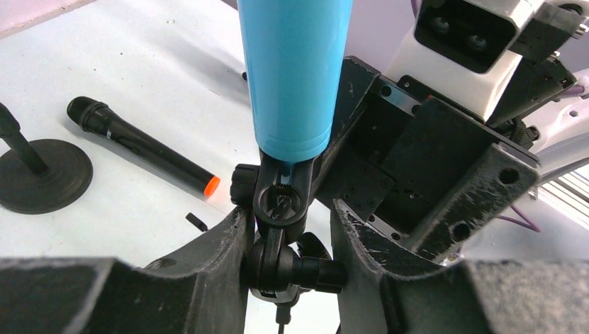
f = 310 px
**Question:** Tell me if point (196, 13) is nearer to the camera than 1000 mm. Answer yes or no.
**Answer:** yes

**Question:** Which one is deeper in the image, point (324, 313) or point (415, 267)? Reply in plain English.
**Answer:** From the camera's viewpoint, the farther of point (415, 267) and point (324, 313) is point (324, 313).

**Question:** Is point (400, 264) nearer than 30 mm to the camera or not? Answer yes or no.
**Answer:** no

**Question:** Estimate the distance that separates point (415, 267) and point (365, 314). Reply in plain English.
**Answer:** Point (415, 267) and point (365, 314) sit about 16 mm from each other.

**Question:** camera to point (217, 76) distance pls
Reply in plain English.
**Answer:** Seen from the camera, point (217, 76) lies at a depth of 601 mm.

